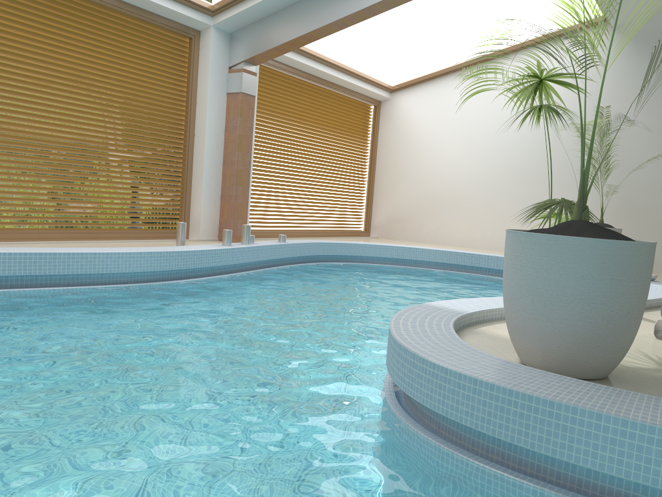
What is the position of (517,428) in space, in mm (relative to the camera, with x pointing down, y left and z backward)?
(662, -688, -2115)

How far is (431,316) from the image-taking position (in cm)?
343

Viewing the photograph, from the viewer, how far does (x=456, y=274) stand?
899 cm

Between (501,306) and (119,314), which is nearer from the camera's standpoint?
(501,306)

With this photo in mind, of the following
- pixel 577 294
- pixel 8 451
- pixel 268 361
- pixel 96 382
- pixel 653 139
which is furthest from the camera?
pixel 653 139

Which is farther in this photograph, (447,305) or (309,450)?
(447,305)

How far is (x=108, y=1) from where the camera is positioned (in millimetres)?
6996

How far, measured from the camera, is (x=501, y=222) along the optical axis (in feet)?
36.9

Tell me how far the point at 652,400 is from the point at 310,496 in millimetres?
1288

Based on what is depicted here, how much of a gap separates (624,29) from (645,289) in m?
9.24

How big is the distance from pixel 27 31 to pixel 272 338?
498cm

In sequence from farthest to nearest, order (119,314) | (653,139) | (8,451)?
(653,139) > (119,314) > (8,451)

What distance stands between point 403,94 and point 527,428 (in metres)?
11.0

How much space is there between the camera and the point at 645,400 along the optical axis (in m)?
2.09

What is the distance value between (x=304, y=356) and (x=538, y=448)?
1.77 meters

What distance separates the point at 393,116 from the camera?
12.5 metres

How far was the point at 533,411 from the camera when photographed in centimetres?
208

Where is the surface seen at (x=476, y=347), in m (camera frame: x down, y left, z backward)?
(0.53, -0.78, -3.07)

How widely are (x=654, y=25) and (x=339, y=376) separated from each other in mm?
9598

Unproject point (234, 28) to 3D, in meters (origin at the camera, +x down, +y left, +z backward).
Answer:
(-3.18, 1.39, -8.30)

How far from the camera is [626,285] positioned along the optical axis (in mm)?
2438

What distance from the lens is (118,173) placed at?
25.2 ft

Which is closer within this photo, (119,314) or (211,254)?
(119,314)
